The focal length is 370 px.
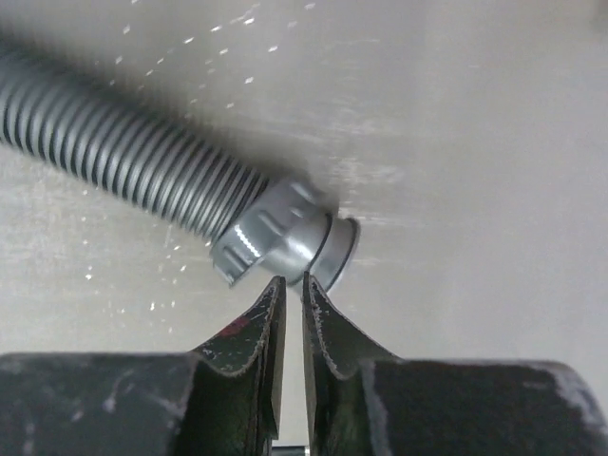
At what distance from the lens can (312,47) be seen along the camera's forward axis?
20.2cm

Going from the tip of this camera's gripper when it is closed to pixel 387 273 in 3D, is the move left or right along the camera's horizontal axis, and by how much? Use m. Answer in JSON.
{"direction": "right", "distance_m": 0.058}

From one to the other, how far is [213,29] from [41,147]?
104 mm

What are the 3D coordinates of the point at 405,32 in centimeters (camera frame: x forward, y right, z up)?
(20.4, 5.6, 10.9)

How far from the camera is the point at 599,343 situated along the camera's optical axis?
0.908ft

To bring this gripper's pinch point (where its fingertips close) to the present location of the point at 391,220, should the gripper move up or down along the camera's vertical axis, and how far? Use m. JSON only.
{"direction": "up", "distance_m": 0.027}

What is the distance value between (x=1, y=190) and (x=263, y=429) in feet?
0.725

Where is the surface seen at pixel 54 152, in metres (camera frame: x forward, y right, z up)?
(0.176, -0.119, 0.038)

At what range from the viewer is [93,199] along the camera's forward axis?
0.701ft

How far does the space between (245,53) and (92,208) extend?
12.4cm

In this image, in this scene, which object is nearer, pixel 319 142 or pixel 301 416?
pixel 319 142

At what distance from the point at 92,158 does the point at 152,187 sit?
30 millimetres

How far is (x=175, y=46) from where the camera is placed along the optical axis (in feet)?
0.640

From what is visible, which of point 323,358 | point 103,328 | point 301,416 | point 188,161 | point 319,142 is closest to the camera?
point 323,358

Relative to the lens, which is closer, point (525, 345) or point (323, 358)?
point (323, 358)

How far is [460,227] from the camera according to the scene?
0.239 metres

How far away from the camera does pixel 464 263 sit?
24.7 centimetres

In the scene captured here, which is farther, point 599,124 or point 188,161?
point 599,124

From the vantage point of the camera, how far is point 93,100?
17.5 cm

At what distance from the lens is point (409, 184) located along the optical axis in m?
0.228

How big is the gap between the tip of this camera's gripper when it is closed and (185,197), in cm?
7.5

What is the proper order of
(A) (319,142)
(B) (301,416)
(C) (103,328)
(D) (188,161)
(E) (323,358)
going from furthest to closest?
(B) (301,416), (C) (103,328), (A) (319,142), (D) (188,161), (E) (323,358)

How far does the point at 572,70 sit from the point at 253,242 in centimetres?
21.2

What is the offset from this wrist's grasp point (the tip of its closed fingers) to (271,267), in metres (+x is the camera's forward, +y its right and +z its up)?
(0.050, -0.014, 0.001)

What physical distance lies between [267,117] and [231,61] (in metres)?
0.035

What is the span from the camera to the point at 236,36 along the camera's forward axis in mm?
197

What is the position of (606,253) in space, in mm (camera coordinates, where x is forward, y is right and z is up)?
(255, 210, -15)
